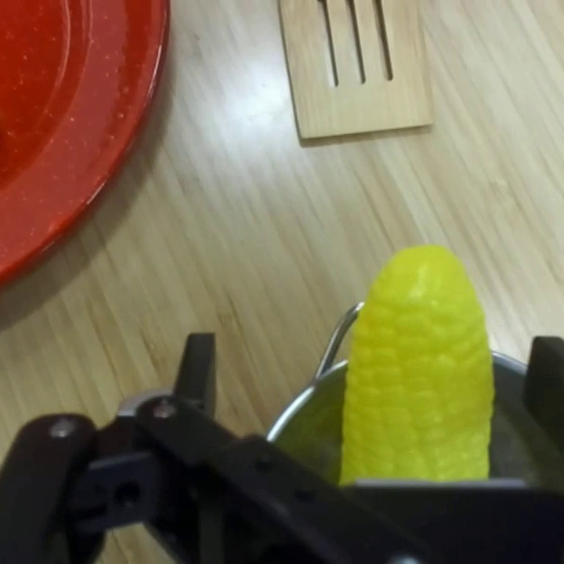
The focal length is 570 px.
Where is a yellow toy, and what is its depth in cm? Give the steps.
Position in the image: (421, 368)
Edges: (348, 362), (492, 370)
Span in the image = sqrt((492 - 348)**2 + (370 - 362)**2) = 144 px
Actual span ~ 3.7 cm
Distance = focal length * actual span / span in the image = 570 * 3.7 / 144 = 14.6 cm
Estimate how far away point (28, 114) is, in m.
0.245
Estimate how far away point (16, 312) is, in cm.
23.5
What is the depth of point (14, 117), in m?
0.245
